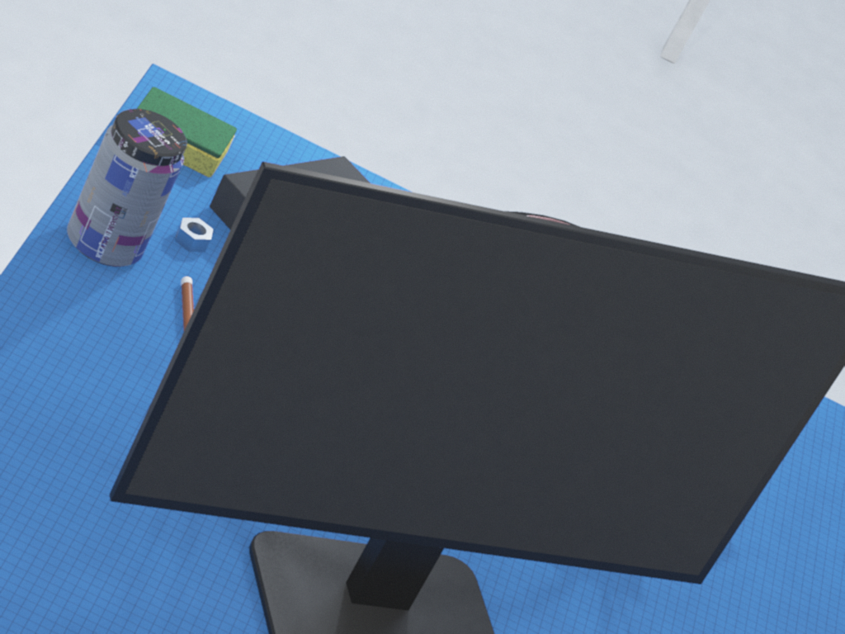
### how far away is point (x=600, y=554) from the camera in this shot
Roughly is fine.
2.2 meters

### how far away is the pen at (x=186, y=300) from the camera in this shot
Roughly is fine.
2.4 meters

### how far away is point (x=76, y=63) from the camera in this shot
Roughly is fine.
4.2 meters

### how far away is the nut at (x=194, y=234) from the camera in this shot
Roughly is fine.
2.5 meters

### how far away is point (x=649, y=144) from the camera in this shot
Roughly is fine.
4.8 meters

